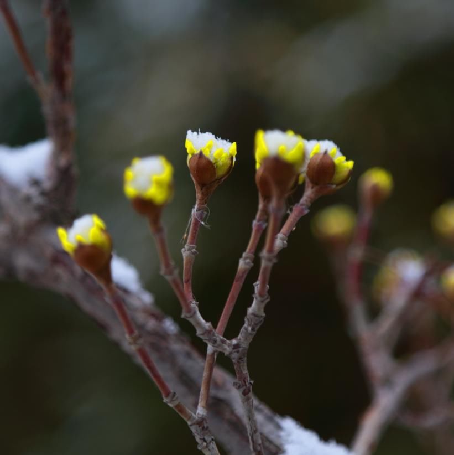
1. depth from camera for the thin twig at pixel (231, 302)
4.6 inches
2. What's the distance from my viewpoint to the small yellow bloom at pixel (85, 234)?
4.2 inches
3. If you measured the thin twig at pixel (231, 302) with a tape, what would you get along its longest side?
1.3 inches
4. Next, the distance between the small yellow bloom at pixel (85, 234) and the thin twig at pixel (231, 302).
1.0 inches
